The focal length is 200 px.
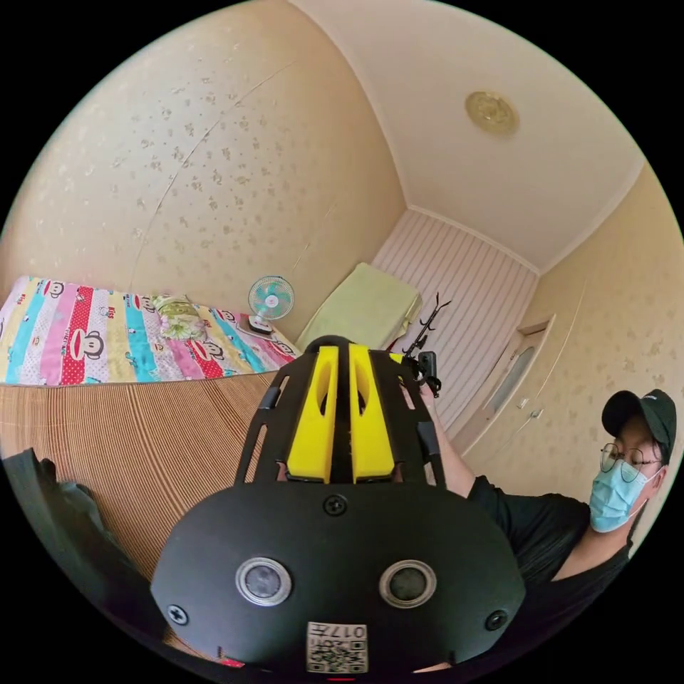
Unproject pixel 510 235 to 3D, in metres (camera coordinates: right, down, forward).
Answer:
(2.139, -1.465, 1.805)

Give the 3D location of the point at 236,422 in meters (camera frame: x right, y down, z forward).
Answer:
(-0.414, 0.278, 0.678)

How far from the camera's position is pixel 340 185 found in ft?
5.034

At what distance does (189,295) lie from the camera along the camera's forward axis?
45.34 inches

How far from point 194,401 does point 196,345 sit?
0.415 metres

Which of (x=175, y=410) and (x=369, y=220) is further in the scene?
(x=369, y=220)

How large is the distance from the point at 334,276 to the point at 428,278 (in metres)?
1.255

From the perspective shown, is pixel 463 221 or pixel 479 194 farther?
pixel 463 221

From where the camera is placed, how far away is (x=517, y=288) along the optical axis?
2.048m

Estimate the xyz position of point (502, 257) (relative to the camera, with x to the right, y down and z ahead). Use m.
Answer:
(2.205, -1.277, 2.114)

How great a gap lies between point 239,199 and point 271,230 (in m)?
0.381

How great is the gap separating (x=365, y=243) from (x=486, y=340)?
2.007m

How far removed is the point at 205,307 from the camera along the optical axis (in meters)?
1.294

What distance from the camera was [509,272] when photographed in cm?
208.8

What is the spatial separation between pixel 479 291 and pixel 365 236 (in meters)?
1.648

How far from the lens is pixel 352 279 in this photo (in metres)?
2.447

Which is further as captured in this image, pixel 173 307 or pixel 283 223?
pixel 283 223

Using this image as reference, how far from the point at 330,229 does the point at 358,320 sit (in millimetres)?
1062

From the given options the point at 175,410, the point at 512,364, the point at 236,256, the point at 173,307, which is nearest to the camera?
the point at 175,410

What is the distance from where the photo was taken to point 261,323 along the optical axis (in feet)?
5.283

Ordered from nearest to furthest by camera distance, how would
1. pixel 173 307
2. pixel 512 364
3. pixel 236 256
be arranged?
pixel 173 307 < pixel 236 256 < pixel 512 364

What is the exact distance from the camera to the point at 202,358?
86.2cm

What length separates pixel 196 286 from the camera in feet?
3.807
